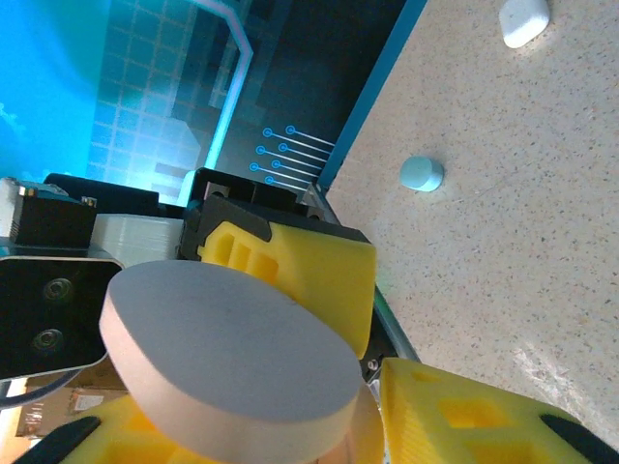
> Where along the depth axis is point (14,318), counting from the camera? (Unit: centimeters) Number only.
11.2
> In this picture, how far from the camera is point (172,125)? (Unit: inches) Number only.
25.2
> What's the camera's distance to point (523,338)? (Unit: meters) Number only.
0.339
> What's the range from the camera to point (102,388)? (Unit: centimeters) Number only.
167.3
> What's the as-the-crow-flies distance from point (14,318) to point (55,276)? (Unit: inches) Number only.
0.6
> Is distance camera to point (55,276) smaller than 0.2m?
yes
